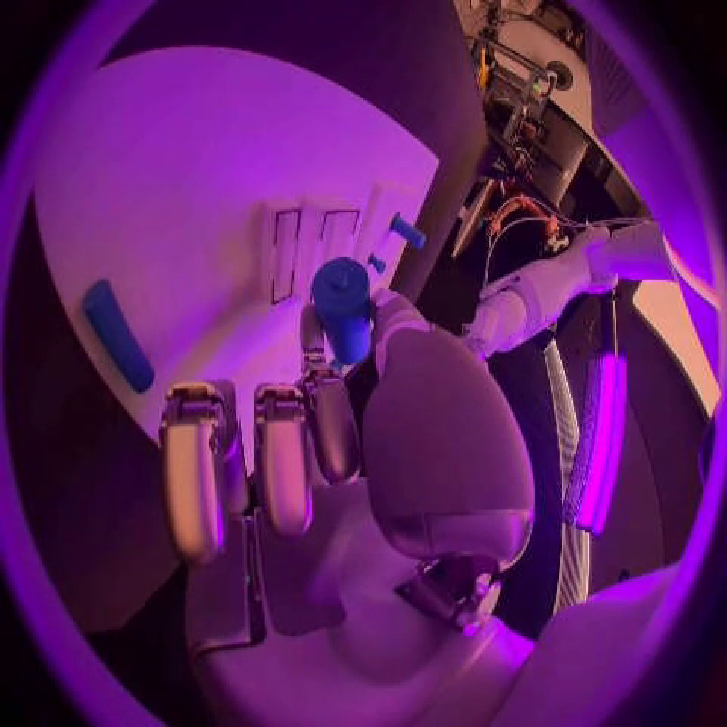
In this photo, of the point at (287, 253) and the point at (243, 376), the more distant one is the point at (243, 376).
As the crow flies, the point at (193, 273) to the point at (243, 376) is 9.6 cm.
The photo places the point at (303, 146) at a depth of 9.2 cm.
When the point at (290, 165) and the point at (509, 173) are compared by camera distance, the farther is the point at (509, 173).
Between the point at (324, 227) and the point at (193, 273), the one more in the foreground is the point at (193, 273).
Measured point to point, the point at (509, 173) and the point at (303, 146) are 68.0 cm apart.
